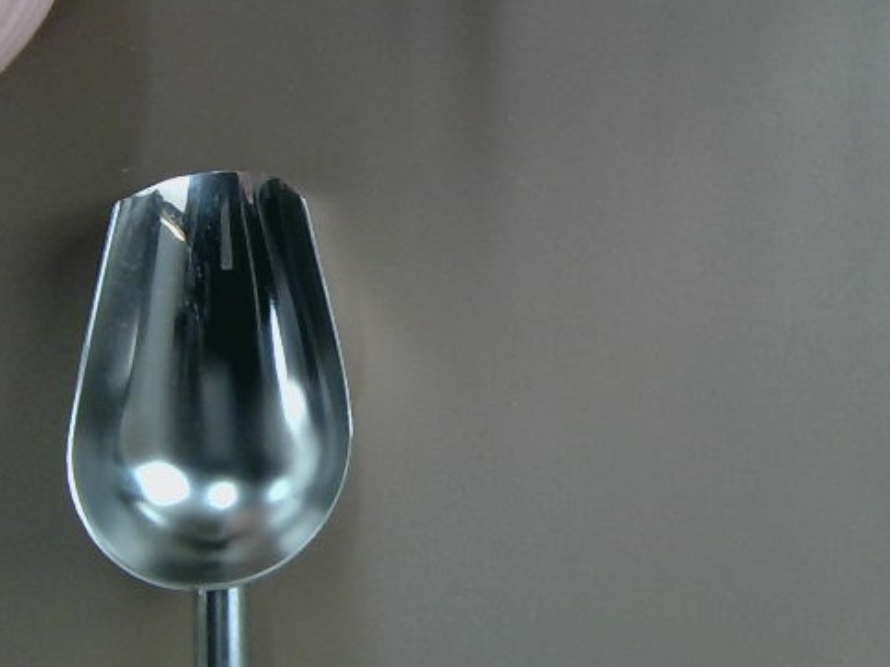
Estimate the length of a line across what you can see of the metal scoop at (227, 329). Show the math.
Real span: about 14.9 cm
Edges: (186, 588), (252, 175)
Span in pixels = sqrt((252 - 186)^2 + (588 - 175)^2) = 418 px
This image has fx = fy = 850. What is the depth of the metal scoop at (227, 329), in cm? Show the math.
Distance from the camera = focal length * real span / span in pixels = 850 * 14.9 / 418 = 30.3 cm
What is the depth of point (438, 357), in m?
0.338
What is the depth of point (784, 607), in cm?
34.9
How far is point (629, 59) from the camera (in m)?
0.341
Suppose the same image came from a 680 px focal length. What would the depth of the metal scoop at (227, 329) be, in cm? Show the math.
Distance from the camera = focal length * real span / span in pixels = 680 * 14.9 / 418 = 24.2 cm
